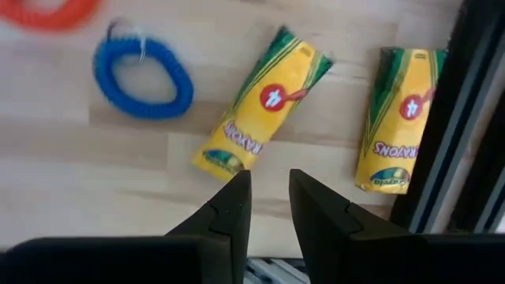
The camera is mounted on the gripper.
distance left right from fingers to the black frame rail @ (450,118)?
A. 12 cm to the right
B. 12 cm to the left
A
depth of the black frame rail @ (450,118)
A. 17 cm
B. 26 cm
A
Determine, in the wrist camera frame, whether the TCP must shift up or down to point straight at the black frame rail @ (450,118).
A. down
B. up
B
